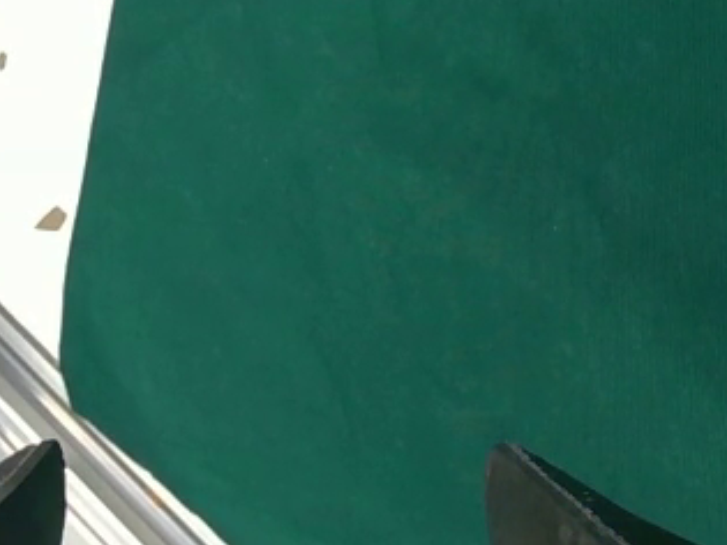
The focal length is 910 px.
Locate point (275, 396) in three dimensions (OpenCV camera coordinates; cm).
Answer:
(-2.8, 3.9, 28.3)

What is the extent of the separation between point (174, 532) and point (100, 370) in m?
0.068

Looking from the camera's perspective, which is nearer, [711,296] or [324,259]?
[711,296]

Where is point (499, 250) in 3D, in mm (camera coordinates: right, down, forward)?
(34, -5, 235)

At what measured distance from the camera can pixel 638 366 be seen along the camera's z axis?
22.4cm

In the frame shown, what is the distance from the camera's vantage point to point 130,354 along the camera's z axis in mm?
312

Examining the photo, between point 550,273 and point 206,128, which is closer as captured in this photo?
point 550,273

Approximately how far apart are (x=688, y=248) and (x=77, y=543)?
0.874 ft

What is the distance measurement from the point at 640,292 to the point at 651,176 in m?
0.027

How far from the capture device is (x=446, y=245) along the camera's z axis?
24.2 cm

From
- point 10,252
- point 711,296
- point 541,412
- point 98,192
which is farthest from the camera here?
point 10,252

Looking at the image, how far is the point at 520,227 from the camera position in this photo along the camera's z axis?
0.756 ft

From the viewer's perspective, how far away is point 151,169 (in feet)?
0.941

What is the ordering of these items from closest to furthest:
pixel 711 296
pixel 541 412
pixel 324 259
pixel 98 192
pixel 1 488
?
pixel 1 488 → pixel 711 296 → pixel 541 412 → pixel 324 259 → pixel 98 192

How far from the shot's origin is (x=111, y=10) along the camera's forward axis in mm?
280

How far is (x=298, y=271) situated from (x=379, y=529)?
0.083 meters

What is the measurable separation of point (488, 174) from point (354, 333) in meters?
0.062

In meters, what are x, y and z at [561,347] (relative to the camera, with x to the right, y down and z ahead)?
(0.049, 0.019, 0.232)

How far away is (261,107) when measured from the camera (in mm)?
260

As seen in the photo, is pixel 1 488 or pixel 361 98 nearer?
pixel 1 488

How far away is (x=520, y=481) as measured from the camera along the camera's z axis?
0.423 feet

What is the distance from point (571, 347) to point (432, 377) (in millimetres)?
40

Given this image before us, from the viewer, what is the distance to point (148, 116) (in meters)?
0.282
